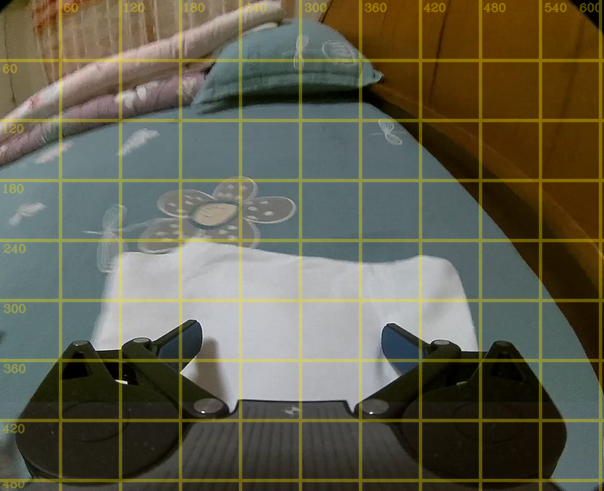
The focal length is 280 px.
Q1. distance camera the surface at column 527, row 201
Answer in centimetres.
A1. I'd estimate 19.5 cm.

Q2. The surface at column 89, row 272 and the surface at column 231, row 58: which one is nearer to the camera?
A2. It looks like the surface at column 89, row 272 is nearer.

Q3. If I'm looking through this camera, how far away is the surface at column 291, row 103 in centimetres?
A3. 56.5 cm from the camera.

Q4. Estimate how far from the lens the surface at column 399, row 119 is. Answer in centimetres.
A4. Close to 46.2 cm.

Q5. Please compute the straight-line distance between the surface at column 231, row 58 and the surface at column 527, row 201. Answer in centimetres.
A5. roughly 65.1 cm

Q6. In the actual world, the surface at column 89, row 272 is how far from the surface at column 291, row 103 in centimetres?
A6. Estimated: 54.5 cm.

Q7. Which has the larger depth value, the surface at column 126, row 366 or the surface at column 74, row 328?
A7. The surface at column 74, row 328 lies farther out.

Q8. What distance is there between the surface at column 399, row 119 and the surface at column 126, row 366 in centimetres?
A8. About 55.7 cm.

